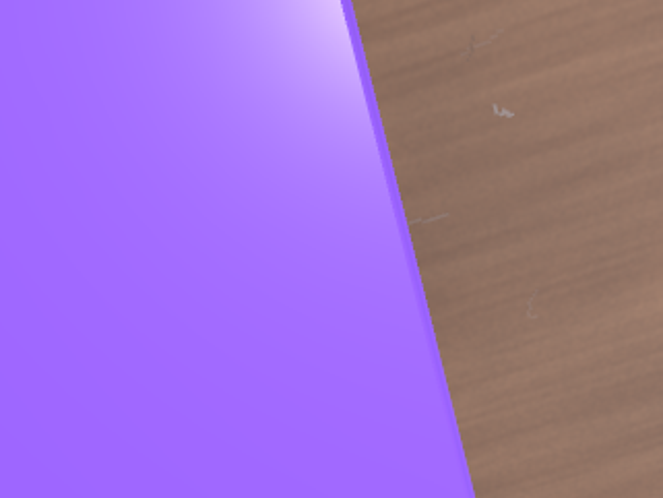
the depth at the spot at <385, 457> in cm? 11.4
How far is the spot at <569, 108> from where the picture was taken in cm? 14.9
How long would a straight line from the spot at <401, 69> to the spot at <569, 108> be in cm? 1.9
Looking at this photo, what's the depth of the spot at <426, 201> in cm? 15.2
What distance is the spot at <556, 232> from the camera at in cm? 15.5
Is the spot at <401, 69> nearer than 6.2 cm to the camera or not? Reply YES or NO. NO
